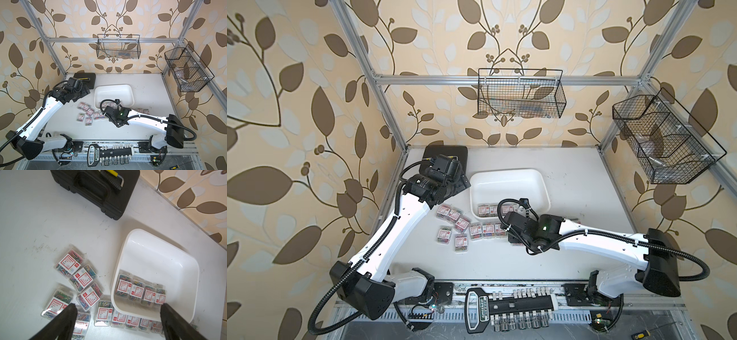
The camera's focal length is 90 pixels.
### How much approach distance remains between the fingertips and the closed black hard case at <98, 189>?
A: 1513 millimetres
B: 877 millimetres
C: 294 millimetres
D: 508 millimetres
C

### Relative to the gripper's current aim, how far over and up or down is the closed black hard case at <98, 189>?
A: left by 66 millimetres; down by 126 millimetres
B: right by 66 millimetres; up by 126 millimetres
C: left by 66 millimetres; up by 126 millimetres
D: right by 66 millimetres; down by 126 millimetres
C

